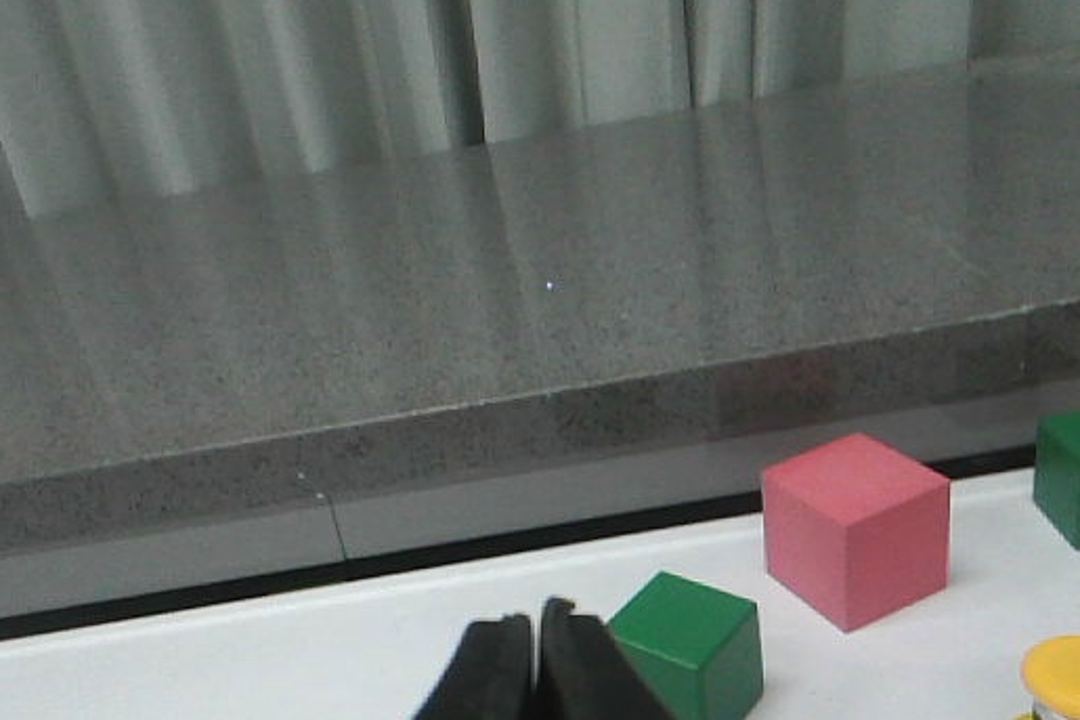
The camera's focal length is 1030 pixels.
<question>Would the pink cube at (854,513) turn out too wide for fingers spreading to 4.2 cm? True or false?</question>
<answer>True.</answer>
<question>Pretend the robot grabs the pink cube at (854,513) and brings it to the green cube at (686,634). Does the gripper carry it left or right in the frame?</question>
<answer>Left.</answer>
<question>Toward the green cube at (686,634) in the image: is the pink cube at (854,513) moved up or down?</question>
<answer>Down.</answer>
